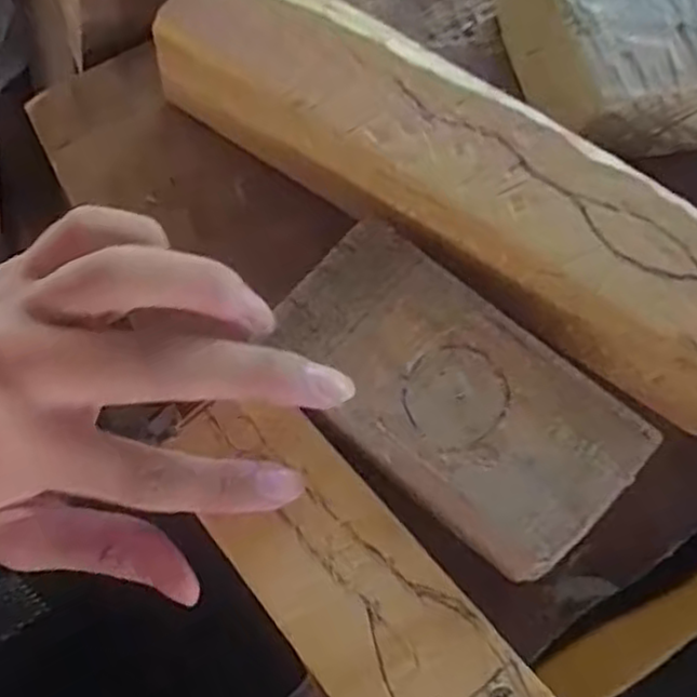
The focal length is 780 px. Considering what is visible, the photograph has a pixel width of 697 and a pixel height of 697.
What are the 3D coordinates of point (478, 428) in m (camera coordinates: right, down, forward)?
(0.038, 0.024, 0.238)

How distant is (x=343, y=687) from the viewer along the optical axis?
223 millimetres

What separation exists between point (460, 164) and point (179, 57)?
0.327ft

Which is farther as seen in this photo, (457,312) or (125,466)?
(457,312)

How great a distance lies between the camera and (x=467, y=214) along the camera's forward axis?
0.812ft

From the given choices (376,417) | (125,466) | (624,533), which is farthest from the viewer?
(624,533)

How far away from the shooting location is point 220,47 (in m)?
0.251

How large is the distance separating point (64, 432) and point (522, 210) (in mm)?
151

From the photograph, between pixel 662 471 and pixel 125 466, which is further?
pixel 662 471

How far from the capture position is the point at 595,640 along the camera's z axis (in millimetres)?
265

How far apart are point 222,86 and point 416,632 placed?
183 millimetres

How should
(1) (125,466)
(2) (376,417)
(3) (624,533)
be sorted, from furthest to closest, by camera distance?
1. (3) (624,533)
2. (2) (376,417)
3. (1) (125,466)

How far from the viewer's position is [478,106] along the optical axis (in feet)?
0.839

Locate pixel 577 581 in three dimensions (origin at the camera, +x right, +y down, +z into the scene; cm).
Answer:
(7.3, 7.5, 25.6)

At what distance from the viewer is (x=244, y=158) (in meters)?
0.289

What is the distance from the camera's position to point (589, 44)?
0.270m

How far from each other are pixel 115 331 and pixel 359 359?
0.077 m

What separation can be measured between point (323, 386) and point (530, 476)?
69 mm

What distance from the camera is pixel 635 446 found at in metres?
0.241

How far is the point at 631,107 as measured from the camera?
26.8cm

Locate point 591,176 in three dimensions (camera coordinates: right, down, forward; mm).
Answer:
(74, -53, 251)

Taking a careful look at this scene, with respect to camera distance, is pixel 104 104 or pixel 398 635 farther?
pixel 104 104
